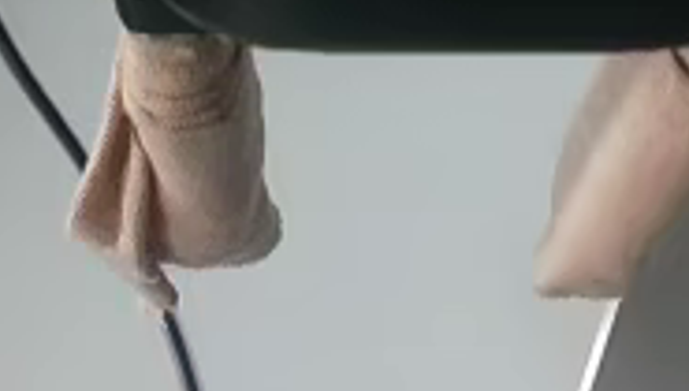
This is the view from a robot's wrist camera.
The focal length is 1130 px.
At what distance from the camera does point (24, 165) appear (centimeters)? 123.4 cm
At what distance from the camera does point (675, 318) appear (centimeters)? 35.9 cm
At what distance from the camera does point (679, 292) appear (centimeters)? 36.4 cm
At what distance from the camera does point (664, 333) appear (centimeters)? 35.7 cm
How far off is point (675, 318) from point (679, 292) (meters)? 0.010 m
